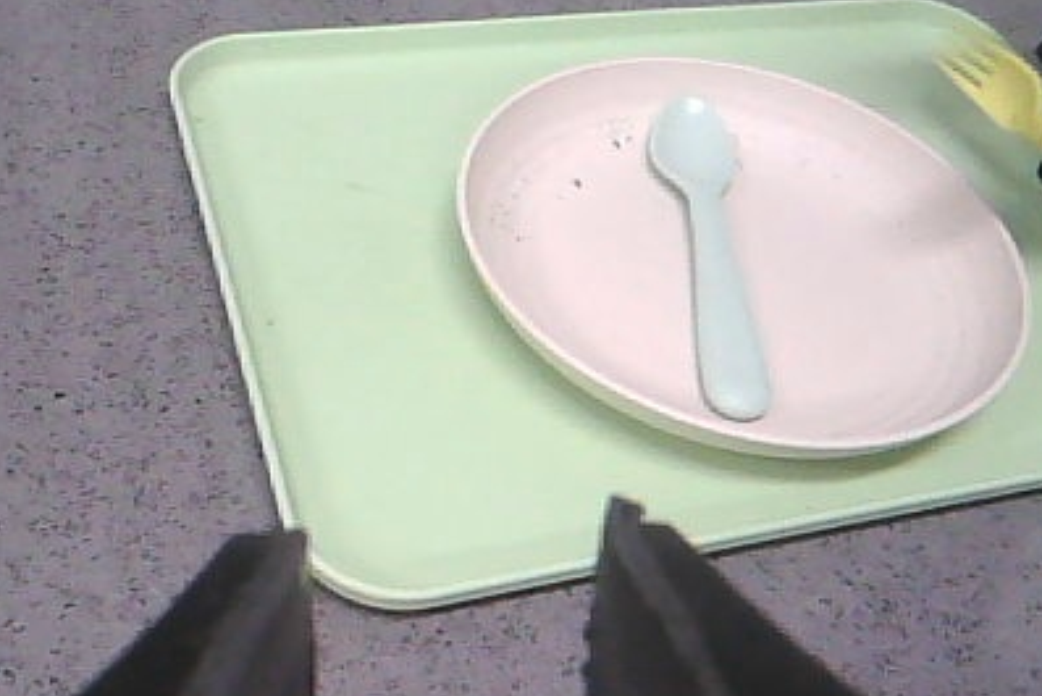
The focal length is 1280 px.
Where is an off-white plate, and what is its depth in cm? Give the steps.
Location: (883, 274)
Opposite edges: (459, 181), (1024, 335)
Span in the image = sqrt((1024 - 459)^2 + (335 - 181)^2) = 586 px
Actual span: about 19.5 cm
Distance from the camera = focal length * actual span / span in the image = 1280 * 19.5 / 586 = 42.6 cm
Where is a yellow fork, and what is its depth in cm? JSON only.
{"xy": [988, 72], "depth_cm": 53.3}
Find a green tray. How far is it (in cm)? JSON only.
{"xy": [439, 460], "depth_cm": 39.1}
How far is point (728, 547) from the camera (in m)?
0.375
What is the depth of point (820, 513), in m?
0.381
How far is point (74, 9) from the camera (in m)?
0.540
